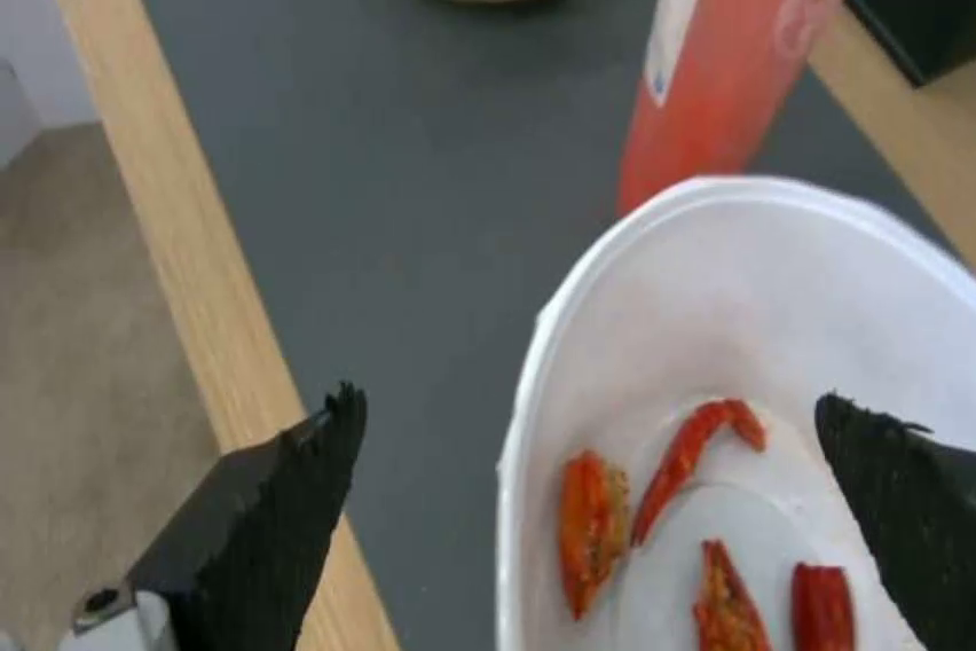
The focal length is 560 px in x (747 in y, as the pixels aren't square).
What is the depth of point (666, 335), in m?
0.258
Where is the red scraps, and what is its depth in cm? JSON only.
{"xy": [710, 548], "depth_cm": 26.0}
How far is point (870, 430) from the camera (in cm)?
11.0
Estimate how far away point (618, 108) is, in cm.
36.2
